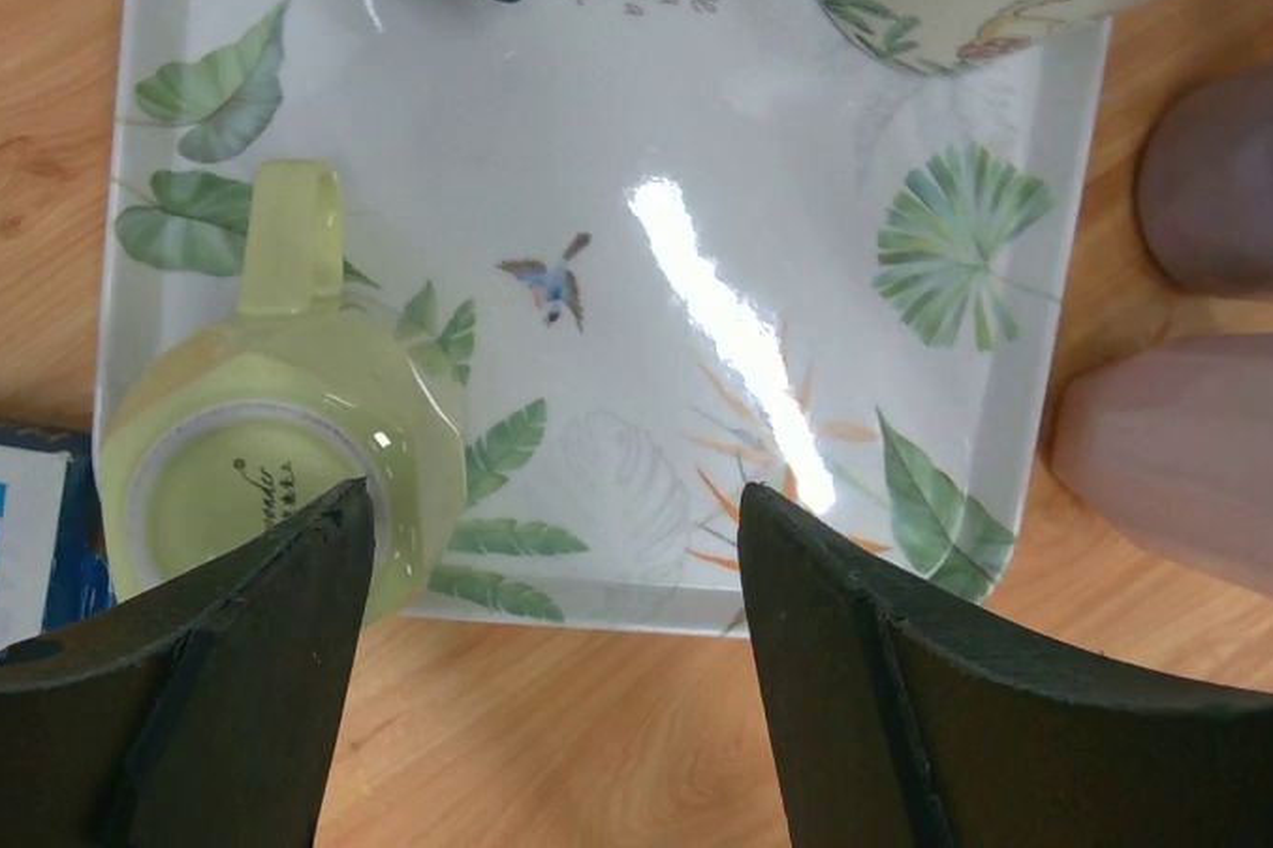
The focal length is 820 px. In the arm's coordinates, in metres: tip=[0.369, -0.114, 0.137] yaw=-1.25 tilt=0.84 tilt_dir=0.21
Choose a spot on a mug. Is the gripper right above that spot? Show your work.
Mug: pixel (290, 405)
Spot straight below the gripper: (508, 436)
Gap right in the image ≈ -0.046 m
Gap up in the image ≈ 0.016 m
Image right, in the arm's axes = (cos(yaw), sin(yaw)) = (cos(-1.25), sin(-1.25)) = (0.315, -0.949)
Image up, in the arm's axes = (-sin(yaw), cos(yaw)) = (0.949, 0.315)
Move = gap right * image right + gap up * image up = -0.046 * (0.315, -0.949) + 0.016 * (0.949, 0.315) = (0.001, 0.049) m
Goal = tip + move = (0.369, -0.114) + (0.001, 0.049) = (0.370, -0.065) m
Length of the move = sqrt(0.001^2 + 0.049^2) = 0.049 m
Lined up (within 0.02 m)? 0.049 >= 0.02, so no
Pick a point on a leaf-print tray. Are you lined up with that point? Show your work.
Leaf-print tray: pixel (709, 232)
Spot straight below the gripper: (508, 436)
Gap right in the image ≈ 0.067 m
Gap up in the image ≈ 0.068 m
Image right, in the arm's axes = (cos(yaw), sin(yaw)) = (cos(-1.25), sin(-1.25)) = (0.315, -0.949)
Image up, in the arm's axes = (-sin(yaw), cos(yaw)) = (0.949, 0.315)
Move = gap right * image right + gap up * image up = 0.067 * (0.315, -0.949) + 0.068 * (0.949, 0.315) = (0.086, -0.042) m
Goal = tip + move = (0.369, -0.114) + (0.086, -0.042) = (0.455, -0.156) m
Length of the move = sqrt(0.086^2 + (-0.042)^2) = 0.096 m
Lined up (within 0.02 m)? 0.096 >= 0.02, so no
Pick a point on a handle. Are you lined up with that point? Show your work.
Handle: pixel (296, 213)
Spot straight below the gripper: (508, 436)
Gap right in the image ≈ -0.055 m
Gap up in the image ≈ 0.059 m
Image right, in the arm's axes = (cos(yaw), sin(yaw)) = (cos(-1.25), sin(-1.25)) = (0.315, -0.949)
Image up, in the arm's axes = (-sin(yaw), cos(yaw)) = (0.949, 0.315)
Move = gap right * image right + gap up * image up = -0.055 * (0.315, -0.949) + 0.059 * (0.949, 0.315) = (0.039, 0.071) m
Goal = tip + move = (0.369, -0.114) + (0.039, 0.071) = (0.408, -0.043) m
Length of the move = sqrt(0.039^2 + 0.071^2) = 0.081 m
Lined up (within 0.02 m)? 0.081 >= 0.02, so no
